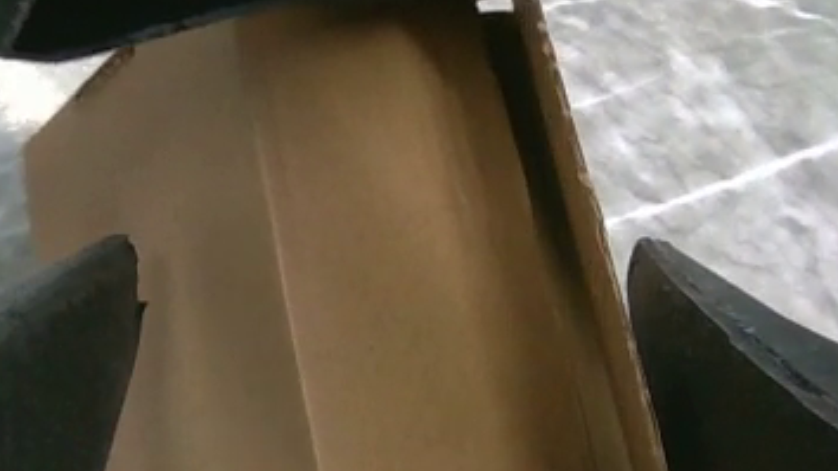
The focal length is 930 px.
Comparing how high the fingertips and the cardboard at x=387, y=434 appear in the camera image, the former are higher.
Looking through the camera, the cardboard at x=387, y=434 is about 14.4 cm away.
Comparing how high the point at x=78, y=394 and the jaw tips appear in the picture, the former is lower.
